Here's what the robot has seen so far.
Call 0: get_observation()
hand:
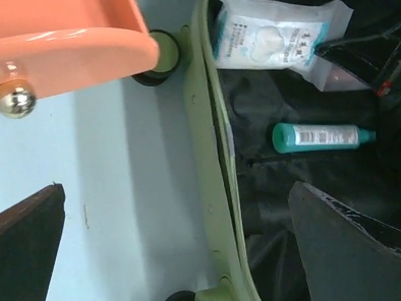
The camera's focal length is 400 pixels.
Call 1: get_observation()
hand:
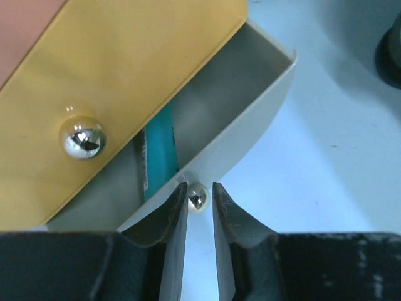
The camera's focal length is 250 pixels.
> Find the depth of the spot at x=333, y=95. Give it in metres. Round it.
0.20 meters
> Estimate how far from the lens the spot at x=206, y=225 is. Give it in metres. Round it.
0.23 meters
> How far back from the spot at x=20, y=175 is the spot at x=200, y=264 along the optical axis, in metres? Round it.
0.09 meters
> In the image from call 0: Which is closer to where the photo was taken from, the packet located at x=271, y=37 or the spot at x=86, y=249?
the spot at x=86, y=249
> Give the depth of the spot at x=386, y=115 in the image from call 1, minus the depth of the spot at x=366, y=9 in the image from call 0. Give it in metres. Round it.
-0.36 meters
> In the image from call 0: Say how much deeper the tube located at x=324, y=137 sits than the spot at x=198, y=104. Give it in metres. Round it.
0.11 meters
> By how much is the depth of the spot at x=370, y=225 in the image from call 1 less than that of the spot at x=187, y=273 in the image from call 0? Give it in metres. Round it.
0.25 meters
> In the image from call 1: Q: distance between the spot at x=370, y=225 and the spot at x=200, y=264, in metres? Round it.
0.15 meters
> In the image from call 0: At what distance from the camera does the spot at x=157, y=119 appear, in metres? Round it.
0.47 meters
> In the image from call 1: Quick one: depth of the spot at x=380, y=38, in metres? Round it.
0.19 meters
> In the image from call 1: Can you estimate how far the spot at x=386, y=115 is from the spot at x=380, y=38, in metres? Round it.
0.06 meters
